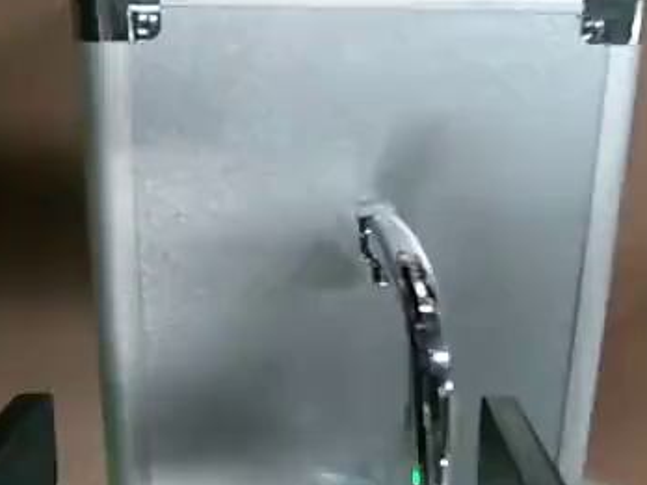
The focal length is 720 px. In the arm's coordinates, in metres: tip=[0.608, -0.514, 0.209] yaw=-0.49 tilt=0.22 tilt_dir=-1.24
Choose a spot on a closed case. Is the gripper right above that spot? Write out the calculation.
Closed case: pixel (251, 275)
Where the gripper would land: (254, 302)
Error right in the image: about -0.001 m
Error up in the image: about 0.008 m
Image right, in the arm's axes = (cos(yaw), sin(yaw)) = (cos(-0.49), sin(-0.49)) = (0.882, -0.471)
Image up, in the arm's axes = (-sin(yaw), cos(yaw)) = (0.471, 0.882)
Move = error right * image right + error up * image up = -0.001 * (0.882, -0.471) + 0.008 * (0.471, 0.882) = (0.003, 0.008) m
Goal = tip + move = (0.608, -0.514) + (0.003, 0.008) = (0.611, -0.506) m
Length of the move = sqrt(0.003^2 + 0.008^2) = 0.009 m
Lined up (within 0.02 m)? 0.009 < 0.02, so yes
